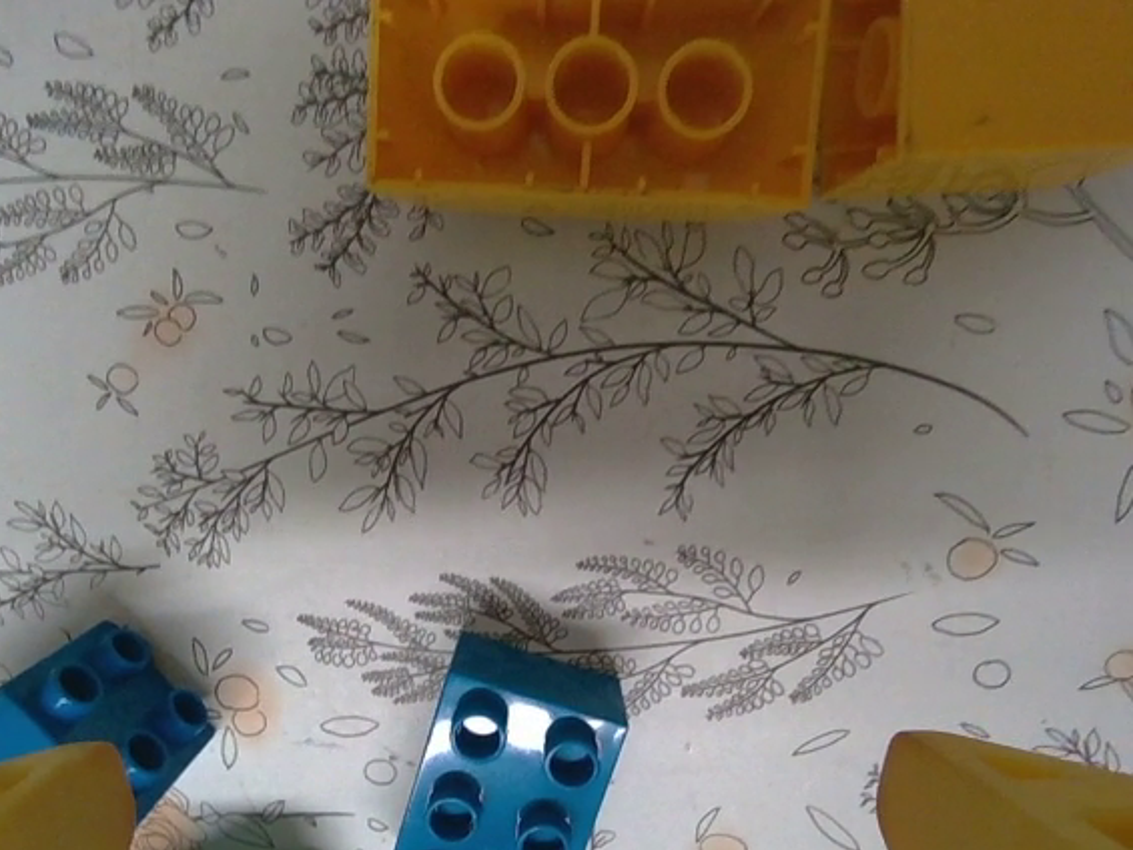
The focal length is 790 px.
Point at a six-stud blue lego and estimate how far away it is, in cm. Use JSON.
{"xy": [512, 802], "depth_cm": 13.5}
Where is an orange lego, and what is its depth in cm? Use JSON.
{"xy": [592, 99], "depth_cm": 11.7}
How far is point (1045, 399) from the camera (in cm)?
13.5
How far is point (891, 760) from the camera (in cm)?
9.2
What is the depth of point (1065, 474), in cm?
13.6
